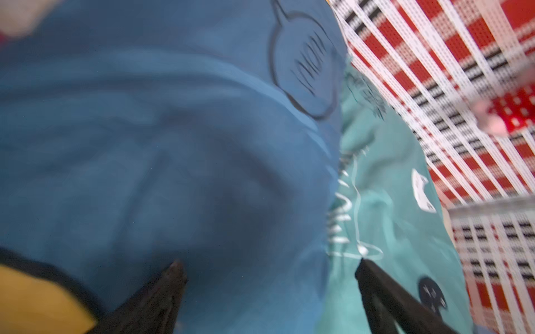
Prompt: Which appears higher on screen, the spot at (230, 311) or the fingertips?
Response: The fingertips

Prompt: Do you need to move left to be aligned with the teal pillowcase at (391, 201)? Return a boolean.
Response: False

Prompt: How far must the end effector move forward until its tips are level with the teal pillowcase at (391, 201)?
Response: 17.5 centimetres

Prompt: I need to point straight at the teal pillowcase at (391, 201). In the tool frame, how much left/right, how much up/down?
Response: Right by 19.3 centimetres and down by 9.3 centimetres

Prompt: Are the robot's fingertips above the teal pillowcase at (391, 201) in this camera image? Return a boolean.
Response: False

